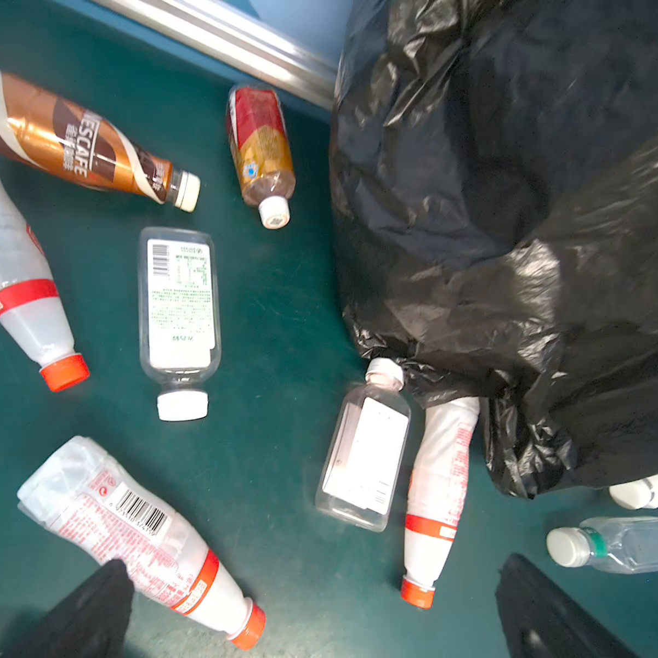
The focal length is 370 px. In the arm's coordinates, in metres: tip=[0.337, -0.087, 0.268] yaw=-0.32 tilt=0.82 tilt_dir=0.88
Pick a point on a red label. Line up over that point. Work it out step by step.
Red label: at (36, 289)
Where the gripper would land: (200, 499)
Gap right in the image ~ -0.135 m
Gap up in the image ~ 0.143 m
Image right, in the arm's axes = (cos(yaw), sin(yaw)) = (cos(-0.32), sin(-0.32)) = (0.949, -0.315)
Image up, in the arm's axes = (-sin(yaw), cos(yaw)) = (0.315, 0.949)
Move = gap right * image right + gap up * image up = -0.135 * (0.949, -0.315) + 0.143 * (0.315, 0.949) = (-0.083, 0.178) m
Goal = tip + move = (0.337, -0.087) + (-0.083, 0.178) = (0.254, 0.091) m
Length of the move = sqrt((-0.083)**2 + 0.178**2) = 0.196 m
Already lined up (within 0.02 m)? 0.196 >= 0.02, so no
